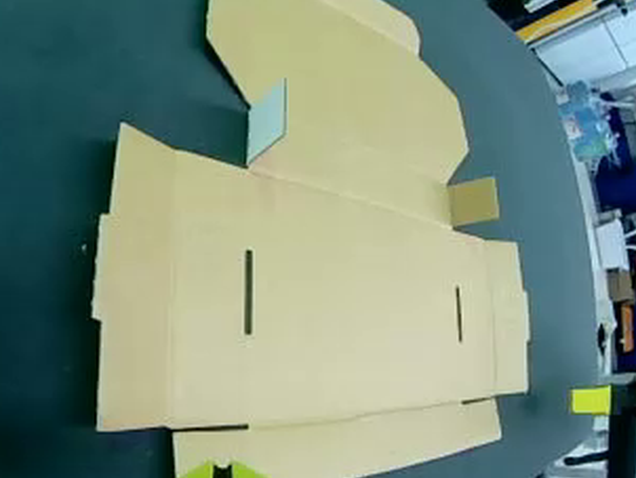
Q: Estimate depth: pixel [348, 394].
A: The camera is 9.8in from pixel [348, 394].
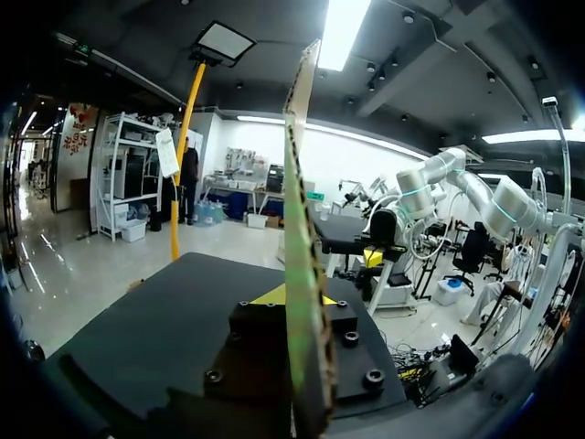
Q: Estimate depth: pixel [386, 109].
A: The camera is 151.1in from pixel [386, 109].
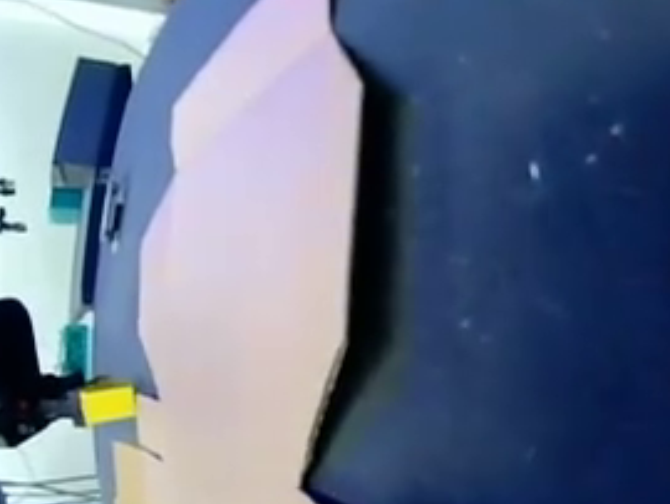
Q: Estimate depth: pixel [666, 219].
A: The camera is 2.4in from pixel [666, 219].
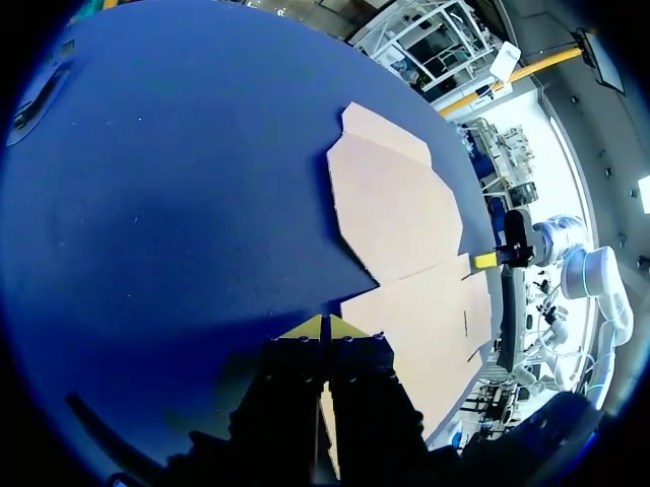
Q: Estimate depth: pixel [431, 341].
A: The camera is 7.4in from pixel [431, 341].
